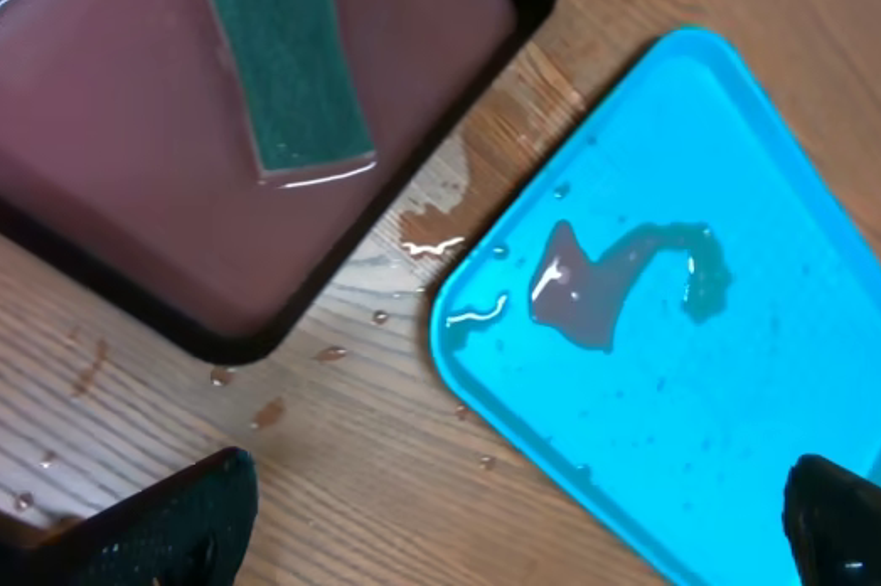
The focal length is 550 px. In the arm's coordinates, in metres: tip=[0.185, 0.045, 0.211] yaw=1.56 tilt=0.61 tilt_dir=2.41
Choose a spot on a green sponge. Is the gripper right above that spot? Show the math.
Green sponge: pixel (292, 81)
Where the gripper would land: (347, 339)
Gap right in the image ≈ -0.029 m
Gap up in the image ≈ 0.125 m
Image right, in the arm's axes = (cos(yaw), sin(yaw)) = (cos(1.56), sin(1.56)) = (0.011, 1.000)
Image up, in the arm's axes = (-sin(yaw), cos(yaw)) = (-1.000, 0.011)
Move = gap right · image right + gap up · image up = -0.029 · (0.011, 1.000) + 0.125 · (-1.000, 0.011) = (-0.125, -0.028) m
Goal = tip + move = (0.185, 0.045) + (-0.125, -0.028) = (0.060, 0.017) m
Length of the move = √((-0.125)² + (-0.028)²) = 0.128 m
Lined up (within 0.02 m)? 0.128 ≥ 0.02, so no
